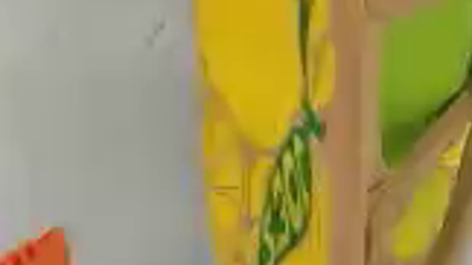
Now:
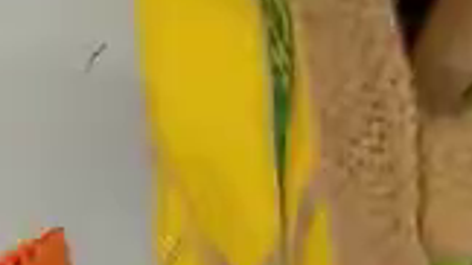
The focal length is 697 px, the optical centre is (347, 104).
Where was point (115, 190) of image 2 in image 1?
[166, 133]
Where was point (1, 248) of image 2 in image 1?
[78, 180]
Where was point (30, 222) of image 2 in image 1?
[101, 159]
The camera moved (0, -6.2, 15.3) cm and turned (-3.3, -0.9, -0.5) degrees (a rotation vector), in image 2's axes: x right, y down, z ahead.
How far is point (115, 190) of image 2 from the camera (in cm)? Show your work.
Match in image 1: (166, 133)
Lens distortion: small
Without the rotation = (166, 133) rotated by (3.3, 0.9, 0.5) degrees = (178, 91)
Shift in y = 91 - 190 = -99 px
Pixels from centre = 91 - 104 = -13 px
Depth = (focal length · move down - pixels from centre · move ahead) / shift = (697 · (-6.2) - (-13) · 15.3) / (-99) = (-4321.4 - (-198.9)) / (-99) = -4122.5 / (-99) = 41.6 cm
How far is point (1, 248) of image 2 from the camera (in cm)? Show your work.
Match in image 1: (78, 180)
Lens distortion: small
Without the rotation = (78, 180) rotated by (3.3, 0.9, 0.5) degrees = (91, 137)
Shift in y = 137 - 248 = -111 px
Pixels from centre = 137 - 104 = 33 px
Depth = (focal length · move down - pixels from centre · move ahead) / shift = (697 · (-6.2) - 33 · 15.3) / (-111) = (-4321.4 - 504.9) / (-111) = -4826.3 / (-111) = 43.5 cm
